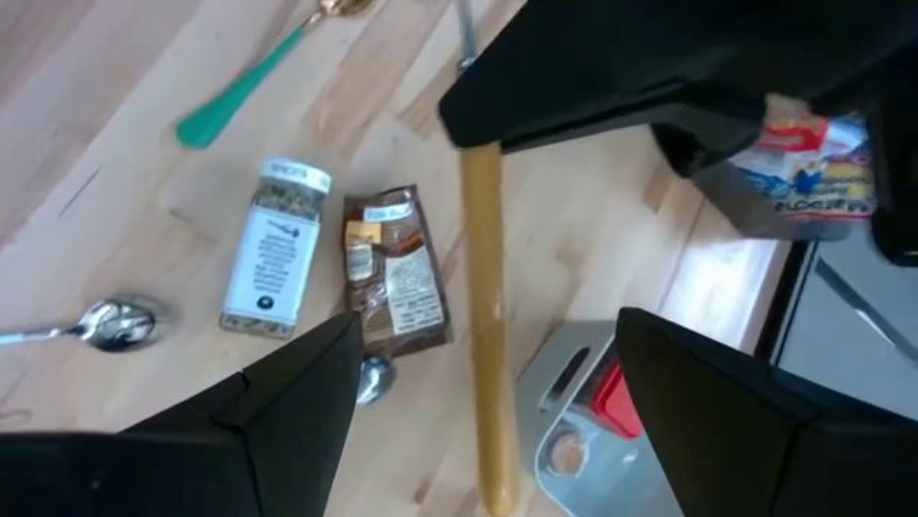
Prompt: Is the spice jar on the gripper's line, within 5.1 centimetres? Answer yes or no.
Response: no

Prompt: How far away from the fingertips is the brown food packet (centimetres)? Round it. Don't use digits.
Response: twenty-three centimetres

